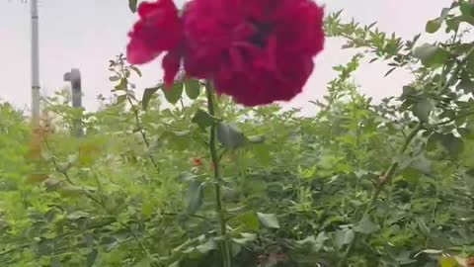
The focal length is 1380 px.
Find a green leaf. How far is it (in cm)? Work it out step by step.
Pixel: (432, 55)
Endpoints: (414, 51), (448, 58)
Span in pixels = √((448 − 414)² + (58 − 51)²) = 35 px
Real span ≈ 4.5 cm
Distance from the camera = focal length × real span ÷ span in pixels = 1380 × 4.5 ÷ 35 = 177.4 cm
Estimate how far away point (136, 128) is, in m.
1.877
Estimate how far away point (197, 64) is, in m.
1.233
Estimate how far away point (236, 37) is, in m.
1.209
